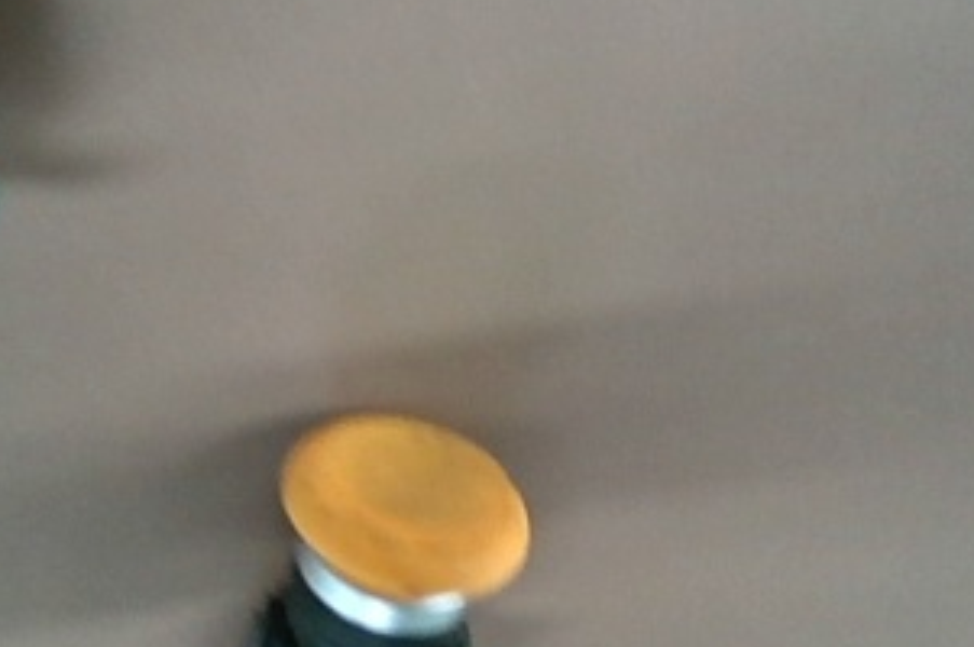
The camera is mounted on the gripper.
Operator: how wide is the yellow-capped button at <402, 506>, more than 3 inches?
Robot: No.
